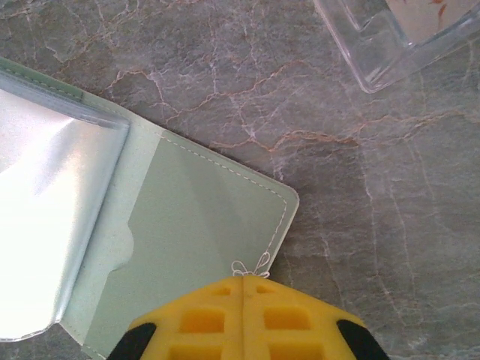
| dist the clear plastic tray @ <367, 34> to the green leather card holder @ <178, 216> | 3.8 inches. |
